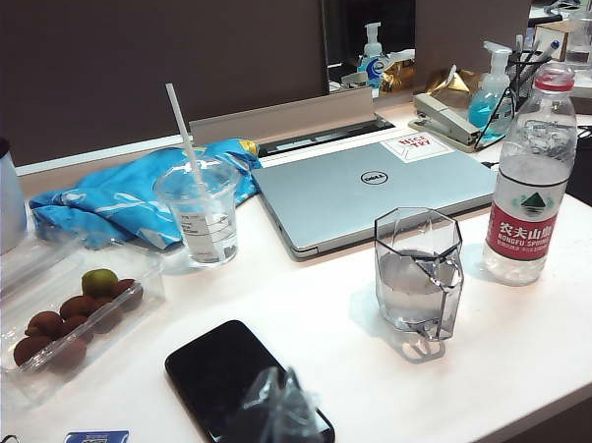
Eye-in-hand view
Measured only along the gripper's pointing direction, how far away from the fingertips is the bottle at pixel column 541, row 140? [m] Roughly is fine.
~0.32 m.

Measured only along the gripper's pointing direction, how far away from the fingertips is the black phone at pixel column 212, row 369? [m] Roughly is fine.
~0.21 m.

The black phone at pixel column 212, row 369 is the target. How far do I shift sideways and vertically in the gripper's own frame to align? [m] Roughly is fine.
0.09 m to the left, then 0.24 m down.

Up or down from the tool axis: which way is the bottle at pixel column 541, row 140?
Down.

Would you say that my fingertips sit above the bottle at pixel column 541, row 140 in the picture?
No.

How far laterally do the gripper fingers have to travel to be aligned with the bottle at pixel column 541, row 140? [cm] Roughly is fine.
20 cm to the right.

